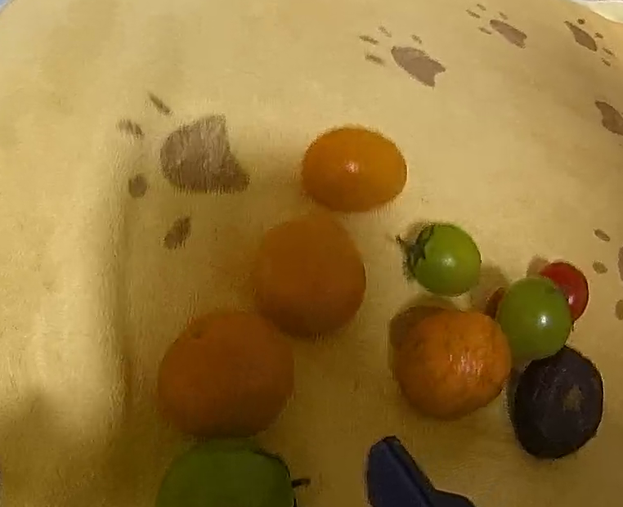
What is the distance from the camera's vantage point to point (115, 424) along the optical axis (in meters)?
0.128

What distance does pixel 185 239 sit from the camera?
17.3cm

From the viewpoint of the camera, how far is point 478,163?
257 mm

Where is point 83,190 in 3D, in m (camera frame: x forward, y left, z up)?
(0.167, 0.081, 0.024)

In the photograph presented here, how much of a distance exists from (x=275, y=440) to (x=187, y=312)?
50 millimetres

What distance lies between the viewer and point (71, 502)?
109 millimetres

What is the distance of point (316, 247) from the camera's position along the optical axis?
0.165m

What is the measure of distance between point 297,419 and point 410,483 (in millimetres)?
66

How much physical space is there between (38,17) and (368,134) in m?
0.198

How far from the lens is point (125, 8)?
0.840 feet

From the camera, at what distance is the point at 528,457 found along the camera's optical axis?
6.62 inches

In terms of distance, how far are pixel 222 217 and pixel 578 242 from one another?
0.633 ft

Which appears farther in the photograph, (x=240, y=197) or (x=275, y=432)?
(x=240, y=197)

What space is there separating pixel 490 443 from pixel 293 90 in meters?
0.181

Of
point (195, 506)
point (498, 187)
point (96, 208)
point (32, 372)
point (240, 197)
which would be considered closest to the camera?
point (195, 506)

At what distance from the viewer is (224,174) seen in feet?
0.642

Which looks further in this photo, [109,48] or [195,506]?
[109,48]

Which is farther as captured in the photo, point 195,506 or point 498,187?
point 498,187

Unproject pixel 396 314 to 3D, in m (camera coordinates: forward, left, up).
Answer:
(0.187, -0.032, -0.022)

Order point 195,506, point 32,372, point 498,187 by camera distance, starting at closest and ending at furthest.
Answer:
1. point 195,506
2. point 32,372
3. point 498,187

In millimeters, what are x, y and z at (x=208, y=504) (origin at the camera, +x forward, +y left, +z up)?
(105, 22, -59)

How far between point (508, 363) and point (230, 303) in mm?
98

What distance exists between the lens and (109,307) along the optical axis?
0.147 m
